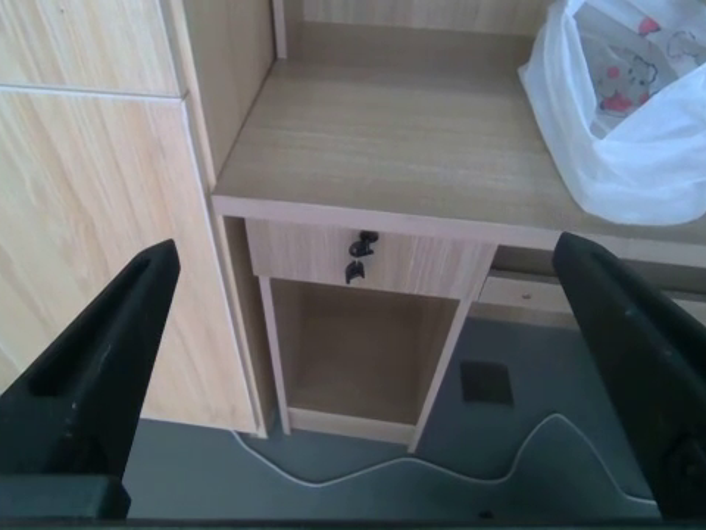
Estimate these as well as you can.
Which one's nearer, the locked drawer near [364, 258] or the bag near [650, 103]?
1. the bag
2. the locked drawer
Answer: 1
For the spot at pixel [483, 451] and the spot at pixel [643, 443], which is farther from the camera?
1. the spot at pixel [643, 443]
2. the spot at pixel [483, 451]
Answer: 2
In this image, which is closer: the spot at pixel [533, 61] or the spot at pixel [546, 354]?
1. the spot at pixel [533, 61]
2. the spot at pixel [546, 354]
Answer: 1
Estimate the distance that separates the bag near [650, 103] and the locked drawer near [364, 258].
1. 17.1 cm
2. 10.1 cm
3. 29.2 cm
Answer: 3
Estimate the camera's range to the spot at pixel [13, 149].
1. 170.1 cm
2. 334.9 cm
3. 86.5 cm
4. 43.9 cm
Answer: 4
